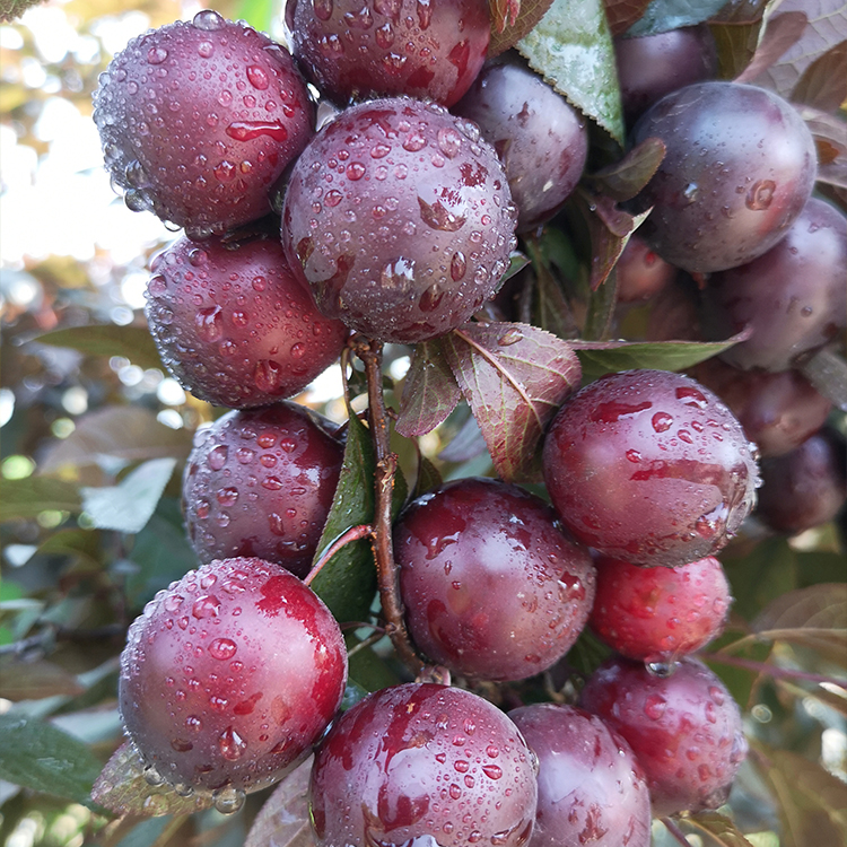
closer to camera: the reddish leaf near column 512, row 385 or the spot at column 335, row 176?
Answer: the spot at column 335, row 176
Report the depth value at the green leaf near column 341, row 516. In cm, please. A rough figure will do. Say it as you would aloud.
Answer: seventeen centimetres
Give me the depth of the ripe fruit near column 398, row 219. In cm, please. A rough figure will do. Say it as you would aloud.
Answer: fifteen centimetres
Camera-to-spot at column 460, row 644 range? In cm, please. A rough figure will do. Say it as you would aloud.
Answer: seventeen centimetres
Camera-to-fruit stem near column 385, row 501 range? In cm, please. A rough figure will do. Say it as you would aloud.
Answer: eighteen centimetres
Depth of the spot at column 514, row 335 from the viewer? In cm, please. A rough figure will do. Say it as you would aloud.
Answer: eighteen centimetres
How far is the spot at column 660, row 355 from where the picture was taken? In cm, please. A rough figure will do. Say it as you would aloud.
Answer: nineteen centimetres
